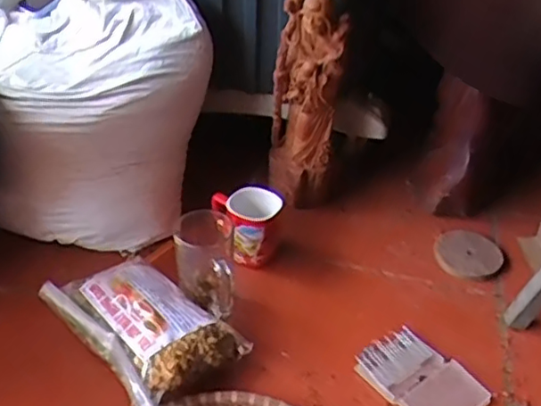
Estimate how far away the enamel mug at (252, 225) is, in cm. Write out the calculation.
Opposite edges: (251, 184), (251, 267)
True size ~ 11.8 cm
Apparent size = 267 - 184 = 83 px
Focal length ~ 620 px
Depth = focal length * true size / apparent size = 620 * 11.8 / 83 = 88.1 cm
